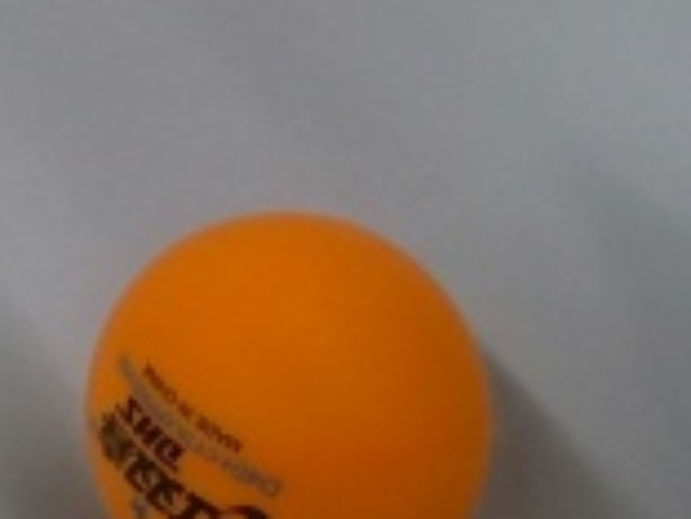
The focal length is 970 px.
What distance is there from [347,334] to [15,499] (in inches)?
2.04

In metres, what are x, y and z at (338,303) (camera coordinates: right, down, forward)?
(-0.001, 0.004, 0.089)

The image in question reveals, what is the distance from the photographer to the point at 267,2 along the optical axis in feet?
0.503

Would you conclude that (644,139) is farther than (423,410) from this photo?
Yes

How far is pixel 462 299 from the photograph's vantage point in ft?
0.436

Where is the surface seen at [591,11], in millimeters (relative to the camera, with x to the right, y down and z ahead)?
(38, -39, 159)

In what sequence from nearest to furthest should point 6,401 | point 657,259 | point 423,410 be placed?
point 423,410 → point 6,401 → point 657,259

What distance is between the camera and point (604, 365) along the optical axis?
131 millimetres

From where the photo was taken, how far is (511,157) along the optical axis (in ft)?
0.475

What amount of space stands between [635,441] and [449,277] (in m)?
0.029

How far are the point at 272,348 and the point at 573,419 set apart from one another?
0.178 ft

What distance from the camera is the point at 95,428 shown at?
91mm

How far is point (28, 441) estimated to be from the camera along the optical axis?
4.59 inches

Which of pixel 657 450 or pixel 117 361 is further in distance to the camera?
pixel 657 450

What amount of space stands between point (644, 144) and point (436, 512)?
0.250 feet

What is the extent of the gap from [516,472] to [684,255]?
0.040m

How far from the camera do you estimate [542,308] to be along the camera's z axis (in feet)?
0.439

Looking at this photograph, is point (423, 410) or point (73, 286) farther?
point (73, 286)

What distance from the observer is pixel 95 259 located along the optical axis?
12.9cm

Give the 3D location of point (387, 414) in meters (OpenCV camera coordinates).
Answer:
(0.003, 0.013, 0.088)

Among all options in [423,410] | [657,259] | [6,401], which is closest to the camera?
[423,410]

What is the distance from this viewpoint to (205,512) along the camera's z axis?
3.32 inches
